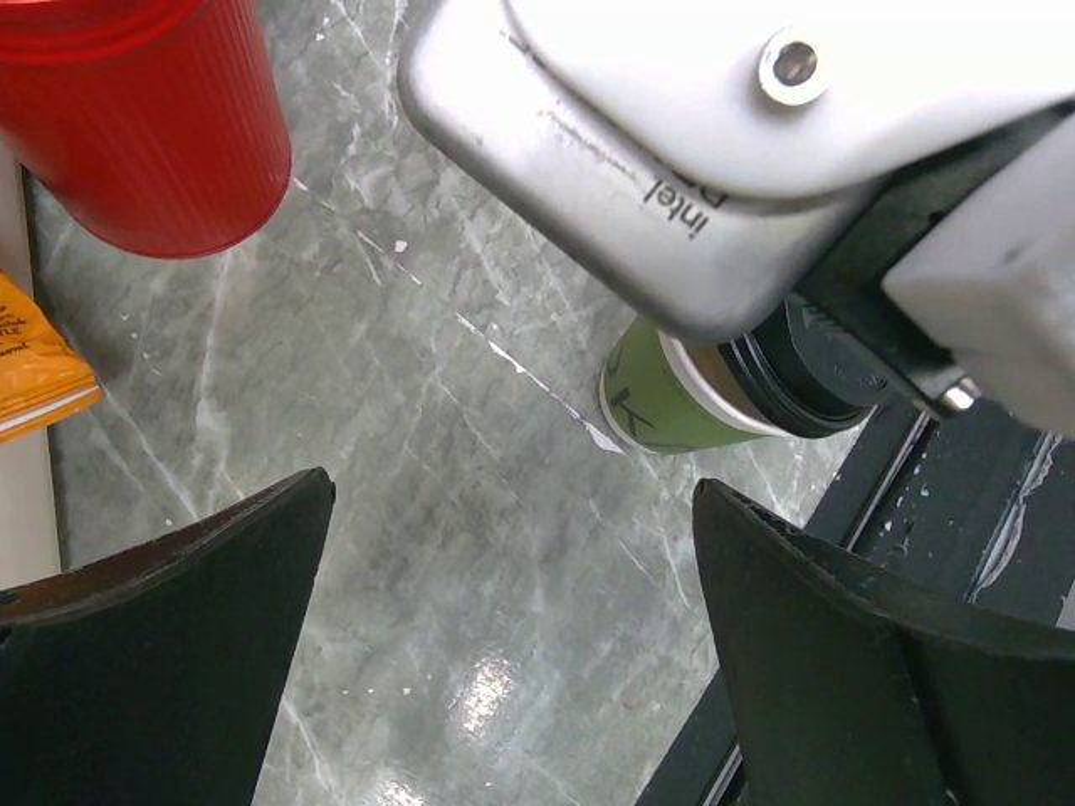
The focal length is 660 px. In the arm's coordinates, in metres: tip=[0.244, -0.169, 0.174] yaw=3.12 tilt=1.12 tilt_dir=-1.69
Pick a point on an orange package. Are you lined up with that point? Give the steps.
Orange package: at (46, 385)
Where the gripper would land if lowered vertically: (509, 485)
Gap right in the picture ≈ -0.147 m
Gap up in the picture ≈ 0.039 m
Picture right, in the arm's axes = (cos(yaw), sin(yaw)) = (cos(3.12), sin(3.12)) = (-1.000, 0.022)
Picture up, in the arm's axes = (-sin(yaw), cos(yaw)) = (-0.022, -1.000)
Move = gap right × picture right + gap up × picture up = -0.147 × (-1.000, 0.022) + 0.039 × (-0.022, -1.000) = (0.146, -0.042) m
New position = tip + move = (0.244, -0.169) + (0.146, -0.042) = (0.390, -0.211) m
Distance to move = √(0.146² + (-0.042)²) = 0.152 m
Lined up (within 0.02 m)? 0.152 ≥ 0.02, so no
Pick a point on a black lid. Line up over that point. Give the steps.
Black lid: at (797, 368)
Where the gripper would land if lowered vertically: (509, 485)
Gap right in the picture ≈ 0.091 m
Gap up in the picture ≈ 0.040 m
Picture right, in the arm's axes = (cos(yaw), sin(yaw)) = (cos(3.12), sin(3.12)) = (-1.000, 0.022)
Picture up, in the arm's axes = (-sin(yaw), cos(yaw)) = (-0.022, -1.000)
Move = gap right × picture right + gap up × picture up = 0.091 × (-1.000, 0.022) + 0.040 × (-0.022, -1.000) = (-0.092, -0.038) m
New position = tip + move = (0.244, -0.169) + (-0.092, -0.038) = (0.152, -0.207) m
Distance to move = √((-0.092)² + (-0.038)²) = 0.100 m
Lined up before moving (within 0.02 m)? 0.100 ≥ 0.02, so no
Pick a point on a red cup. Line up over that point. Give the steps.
Red cup: at (140, 104)
Where the gripper would land if lowered vertically: (509, 485)
Gap right in the picture ≈ -0.112 m
Gap up in the picture ≈ 0.120 m
Picture right, in the arm's axes = (cos(yaw), sin(yaw)) = (cos(3.12), sin(3.12)) = (-1.000, 0.022)
Picture up, in the arm's axes = (-sin(yaw), cos(yaw)) = (-0.022, -1.000)
Move = gap right × picture right + gap up × picture up = -0.112 × (-1.000, 0.022) + 0.120 × (-0.022, -1.000) = (0.109, -0.122) m
New position = tip + move = (0.244, -0.169) + (0.109, -0.122) = (0.353, -0.291) m
Distance to move = √(0.109² + (-0.122)²) = 0.164 m
Lined up before moving (within 0.02 m)? 0.164 ≥ 0.02, so no
